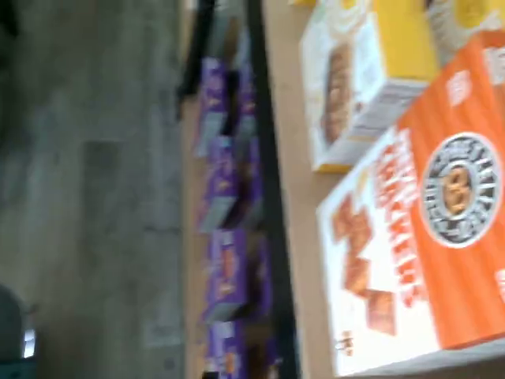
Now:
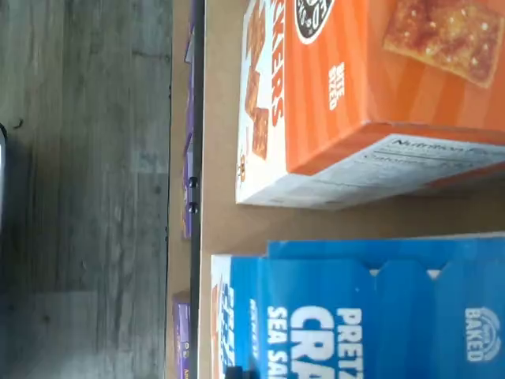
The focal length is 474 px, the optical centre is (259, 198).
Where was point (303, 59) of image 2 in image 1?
[450, 259]
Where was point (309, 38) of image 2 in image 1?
[457, 244]
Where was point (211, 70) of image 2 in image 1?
[297, 255]
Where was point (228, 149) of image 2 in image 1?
[322, 324]
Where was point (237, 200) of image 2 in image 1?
[340, 374]
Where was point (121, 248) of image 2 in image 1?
out of view
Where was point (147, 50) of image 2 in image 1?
[158, 226]
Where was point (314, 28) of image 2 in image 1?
[463, 237]
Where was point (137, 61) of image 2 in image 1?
[149, 236]
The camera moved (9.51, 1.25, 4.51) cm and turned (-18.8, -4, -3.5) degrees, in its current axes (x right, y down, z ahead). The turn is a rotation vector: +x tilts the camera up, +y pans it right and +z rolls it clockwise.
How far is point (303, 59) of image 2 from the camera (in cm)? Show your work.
In image 1: (450, 259)
Lens distortion: small
Without the rotation = (450, 259) rotated by (18.8, 4, 3.5) degrees = (492, 115)
Disparity in x = 492 - 303 = 189 px
Pixels from centre = 492 - 259 = 233 px
Depth = (focal length * move right - pixels from centre * move ahead) / disparity = (474 * 9.51 - 233 * 4.51) / 189 = (4507.74 - 1050.83) / 189 = 3456.91 / 189 = 18.3 cm
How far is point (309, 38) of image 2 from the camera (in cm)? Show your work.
In image 1: (457, 244)
Lens distortion: small
Without the rotation = (457, 244) rotated by (18.8, 4, 3.5) degrees = (503, 99)
Disparity in x = 503 - 309 = 194 px
Pixels from centre = 503 - 259 = 244 px
Depth = (focal length * move right - pixels from centre * move ahead) / disparity = (474 * 9.51 - 244 * 4.51) / 194 = (4507.74 - 1100.44) / 194 = 3407.3 / 194 = 17.6 cm
